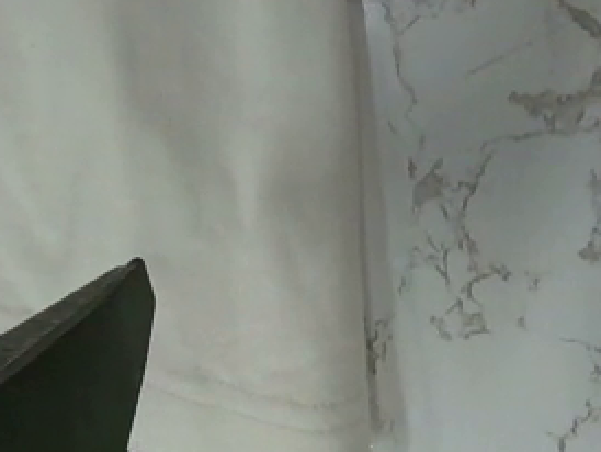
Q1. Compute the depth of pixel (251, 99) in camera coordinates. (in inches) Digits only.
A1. 6.8

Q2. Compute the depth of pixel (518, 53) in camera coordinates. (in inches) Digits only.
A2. 6.0

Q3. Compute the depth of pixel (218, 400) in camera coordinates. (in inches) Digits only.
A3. 8.3

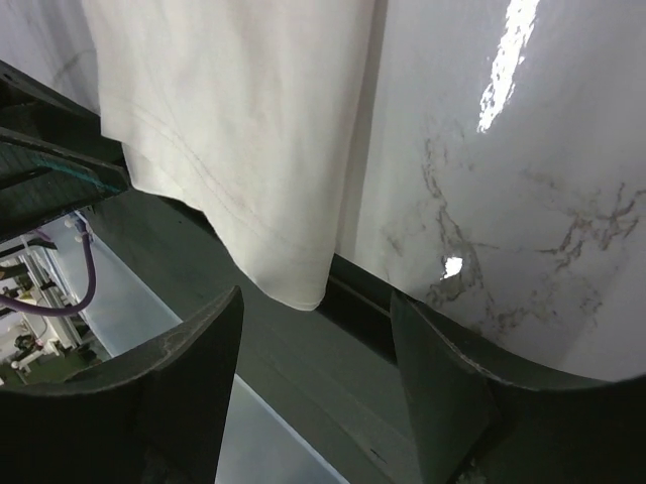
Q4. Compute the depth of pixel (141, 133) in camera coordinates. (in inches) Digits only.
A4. 7.9

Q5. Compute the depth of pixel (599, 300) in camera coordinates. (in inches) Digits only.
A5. 3.4

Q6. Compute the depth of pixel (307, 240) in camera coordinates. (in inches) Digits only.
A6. 5.6

